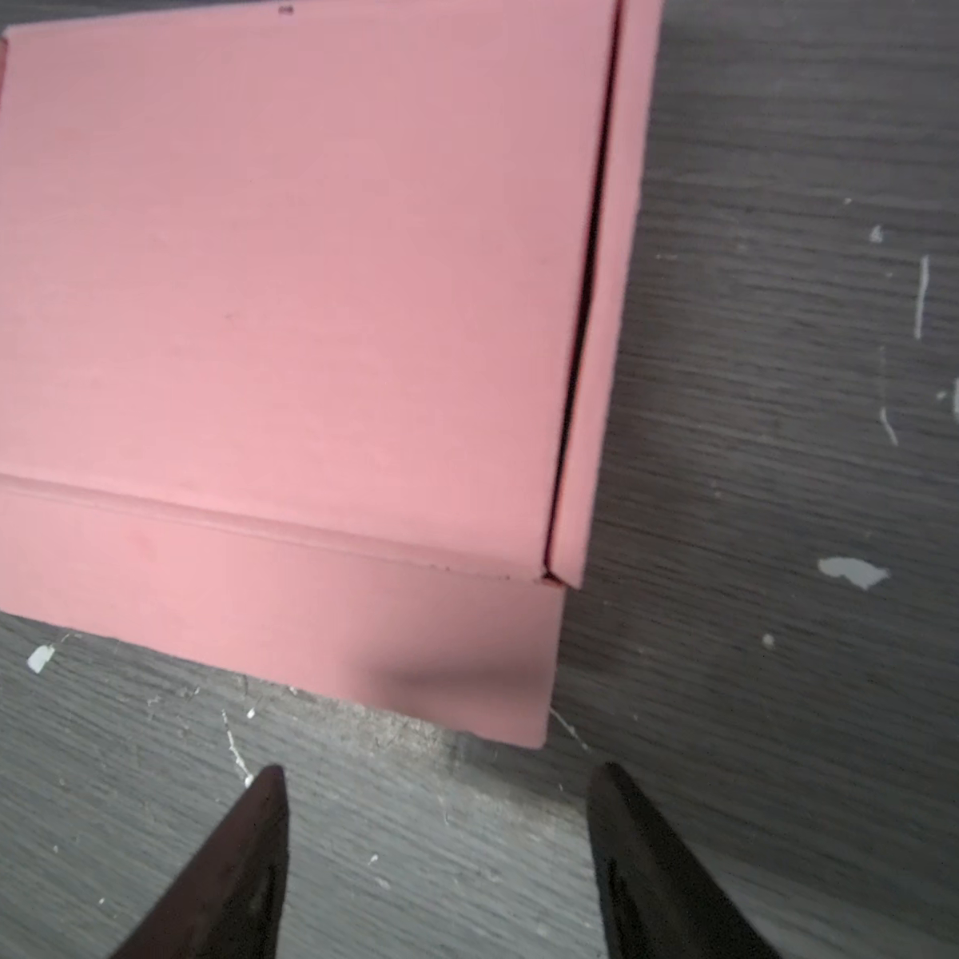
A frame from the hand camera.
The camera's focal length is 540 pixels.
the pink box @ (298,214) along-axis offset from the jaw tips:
6 cm
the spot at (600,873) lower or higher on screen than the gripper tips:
Lower
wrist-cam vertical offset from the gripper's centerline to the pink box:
Up by 8 cm
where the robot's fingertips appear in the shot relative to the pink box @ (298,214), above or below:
Below
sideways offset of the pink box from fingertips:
Left by 3 cm
